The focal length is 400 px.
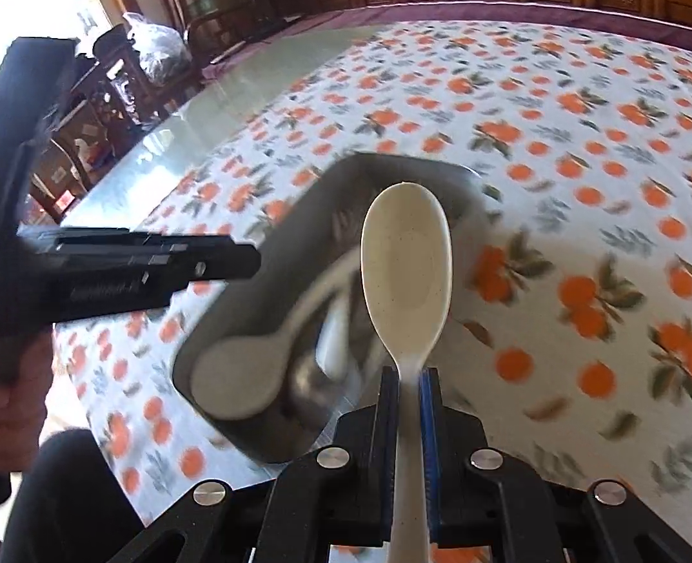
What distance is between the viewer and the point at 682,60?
0.335 metres

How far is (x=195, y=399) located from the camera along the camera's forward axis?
21.8 centimetres

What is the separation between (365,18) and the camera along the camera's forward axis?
1.182 m

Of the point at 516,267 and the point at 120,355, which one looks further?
the point at 120,355

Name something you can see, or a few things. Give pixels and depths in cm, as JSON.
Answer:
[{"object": "white spoon", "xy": [407, 260], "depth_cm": 13.6}]

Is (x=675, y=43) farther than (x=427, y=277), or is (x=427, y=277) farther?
(x=675, y=43)

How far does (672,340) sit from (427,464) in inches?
7.54

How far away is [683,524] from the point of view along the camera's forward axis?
11.2 centimetres

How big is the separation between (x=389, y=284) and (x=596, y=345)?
0.463 ft

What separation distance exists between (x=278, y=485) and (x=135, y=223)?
0.524m

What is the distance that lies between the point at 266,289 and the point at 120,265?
155 mm

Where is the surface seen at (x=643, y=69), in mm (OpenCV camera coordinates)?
(362, -275, 342)

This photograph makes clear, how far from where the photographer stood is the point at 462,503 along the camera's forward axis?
0.068 m

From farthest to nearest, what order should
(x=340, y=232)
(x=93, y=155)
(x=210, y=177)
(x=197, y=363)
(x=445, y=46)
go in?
(x=93, y=155), (x=445, y=46), (x=210, y=177), (x=340, y=232), (x=197, y=363)

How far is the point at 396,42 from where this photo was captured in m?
0.594

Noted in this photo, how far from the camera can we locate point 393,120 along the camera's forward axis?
0.412 m

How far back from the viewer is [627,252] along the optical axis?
21.5 cm

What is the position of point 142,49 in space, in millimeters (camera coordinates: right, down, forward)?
(-1051, -1116, 1529)
